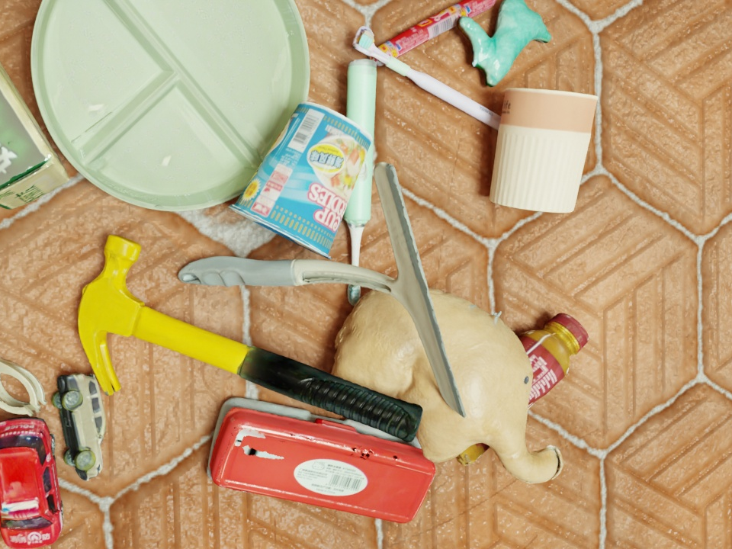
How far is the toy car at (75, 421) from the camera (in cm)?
58.9
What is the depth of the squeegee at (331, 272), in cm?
56.6
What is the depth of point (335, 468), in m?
0.611
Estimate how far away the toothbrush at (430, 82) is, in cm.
66.0
